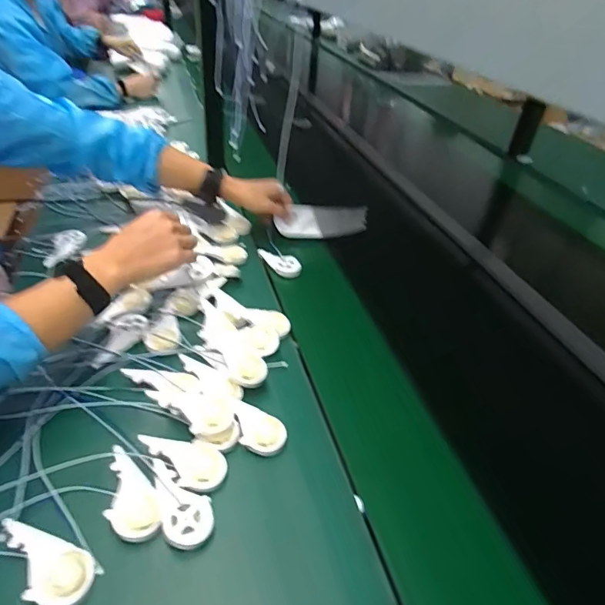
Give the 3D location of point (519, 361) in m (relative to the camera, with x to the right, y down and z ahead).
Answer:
(0.366, 0.099, 0.747)

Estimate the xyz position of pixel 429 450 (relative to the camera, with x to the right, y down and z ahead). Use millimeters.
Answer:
(214, 251, 751)

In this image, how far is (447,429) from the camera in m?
0.763

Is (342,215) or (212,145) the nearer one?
(342,215)

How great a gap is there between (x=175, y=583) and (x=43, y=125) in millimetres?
651

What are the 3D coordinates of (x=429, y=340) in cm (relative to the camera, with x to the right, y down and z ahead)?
(22.7, 6.8, 79.4)

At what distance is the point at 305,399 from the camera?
54.8 cm

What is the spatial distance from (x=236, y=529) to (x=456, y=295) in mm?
546

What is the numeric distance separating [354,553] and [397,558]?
0.329 meters

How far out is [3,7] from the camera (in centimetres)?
121.8

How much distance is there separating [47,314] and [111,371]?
0.116 m

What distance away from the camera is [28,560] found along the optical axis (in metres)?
0.374

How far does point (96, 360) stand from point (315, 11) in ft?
8.435

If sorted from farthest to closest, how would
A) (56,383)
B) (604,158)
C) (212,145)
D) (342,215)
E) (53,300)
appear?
(604,158) → (212,145) → (342,215) → (56,383) → (53,300)

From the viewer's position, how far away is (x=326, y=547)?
0.418m

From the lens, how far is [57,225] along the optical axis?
835 millimetres

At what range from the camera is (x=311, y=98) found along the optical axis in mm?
2143

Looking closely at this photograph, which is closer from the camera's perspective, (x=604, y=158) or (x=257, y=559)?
(x=257, y=559)

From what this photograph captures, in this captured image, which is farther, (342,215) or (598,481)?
(342,215)

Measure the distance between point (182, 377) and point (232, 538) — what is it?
0.195 m

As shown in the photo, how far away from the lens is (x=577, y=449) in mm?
682

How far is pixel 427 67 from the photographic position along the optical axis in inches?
84.90

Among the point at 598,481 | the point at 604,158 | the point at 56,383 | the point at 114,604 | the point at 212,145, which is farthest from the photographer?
the point at 604,158
